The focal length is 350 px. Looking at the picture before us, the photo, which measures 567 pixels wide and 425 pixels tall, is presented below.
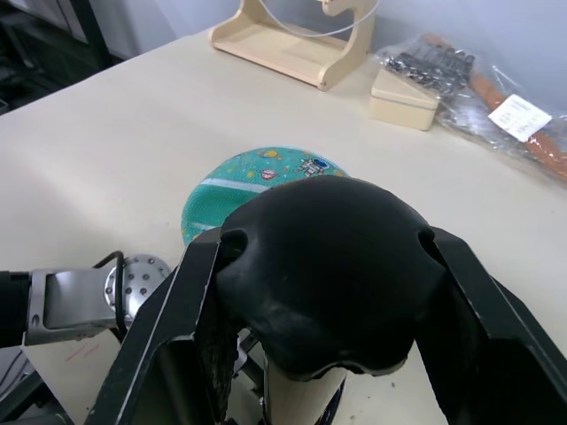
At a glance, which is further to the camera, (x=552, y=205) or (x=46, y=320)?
(x=552, y=205)

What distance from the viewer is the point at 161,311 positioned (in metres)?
0.061

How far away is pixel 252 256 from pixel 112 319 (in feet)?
0.856

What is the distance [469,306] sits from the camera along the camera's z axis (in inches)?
2.40

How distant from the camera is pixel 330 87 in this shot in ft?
2.068

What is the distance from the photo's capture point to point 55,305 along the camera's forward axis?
26.5cm

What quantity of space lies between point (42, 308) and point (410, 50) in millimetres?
631

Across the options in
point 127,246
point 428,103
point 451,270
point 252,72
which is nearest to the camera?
point 451,270

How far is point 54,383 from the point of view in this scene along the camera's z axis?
1.057 feet

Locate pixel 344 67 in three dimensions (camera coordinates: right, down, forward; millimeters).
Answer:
(118, -267, 640)

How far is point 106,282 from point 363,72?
0.587 m

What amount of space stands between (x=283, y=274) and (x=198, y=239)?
0.025 meters

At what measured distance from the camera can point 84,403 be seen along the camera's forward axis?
1.021 feet

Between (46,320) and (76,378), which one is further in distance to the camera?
(76,378)

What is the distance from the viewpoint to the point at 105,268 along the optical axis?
0.294m

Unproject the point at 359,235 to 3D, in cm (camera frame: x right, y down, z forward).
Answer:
(1.5, 0.5, 6.7)

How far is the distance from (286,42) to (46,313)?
0.657m

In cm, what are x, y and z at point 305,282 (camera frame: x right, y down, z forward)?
(0.4, 1.3, 6.1)

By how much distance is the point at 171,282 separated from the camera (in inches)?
2.62

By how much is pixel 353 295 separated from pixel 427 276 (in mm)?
16

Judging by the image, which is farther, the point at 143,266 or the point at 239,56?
the point at 239,56

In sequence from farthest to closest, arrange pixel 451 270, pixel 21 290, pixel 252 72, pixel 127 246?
1. pixel 252 72
2. pixel 127 246
3. pixel 21 290
4. pixel 451 270

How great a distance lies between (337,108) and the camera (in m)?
0.587
